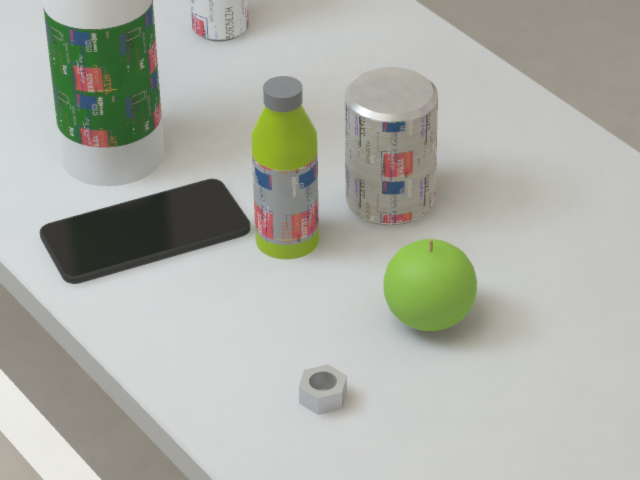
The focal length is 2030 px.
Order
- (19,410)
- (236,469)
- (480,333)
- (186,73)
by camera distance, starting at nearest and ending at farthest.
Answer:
(19,410) < (236,469) < (480,333) < (186,73)

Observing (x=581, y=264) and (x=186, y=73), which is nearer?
(x=581, y=264)

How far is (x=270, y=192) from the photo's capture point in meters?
1.58

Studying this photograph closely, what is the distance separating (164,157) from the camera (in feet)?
5.66

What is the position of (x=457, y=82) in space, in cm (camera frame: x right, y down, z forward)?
(12.3, -14.0, 180.7)

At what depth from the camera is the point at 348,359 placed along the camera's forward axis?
59.86 inches

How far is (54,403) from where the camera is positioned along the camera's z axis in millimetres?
2380

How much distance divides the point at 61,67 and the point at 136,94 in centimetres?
6.4

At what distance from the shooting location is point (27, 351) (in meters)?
2.45

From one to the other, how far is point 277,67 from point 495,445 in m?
0.52

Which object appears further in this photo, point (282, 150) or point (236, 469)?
point (282, 150)

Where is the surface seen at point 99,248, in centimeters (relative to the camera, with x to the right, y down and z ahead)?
(-17.6, 0.7, 161.6)

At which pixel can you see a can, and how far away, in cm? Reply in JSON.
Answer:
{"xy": [390, 145], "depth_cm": 159.3}

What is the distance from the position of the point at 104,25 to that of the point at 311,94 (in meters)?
0.26

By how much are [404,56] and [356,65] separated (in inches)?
1.81

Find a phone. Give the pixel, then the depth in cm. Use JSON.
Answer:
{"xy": [143, 230], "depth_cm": 163.3}

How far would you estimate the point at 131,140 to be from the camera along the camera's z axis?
1671 millimetres

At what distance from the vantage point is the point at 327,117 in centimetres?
176.7

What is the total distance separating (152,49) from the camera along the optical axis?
5.400ft
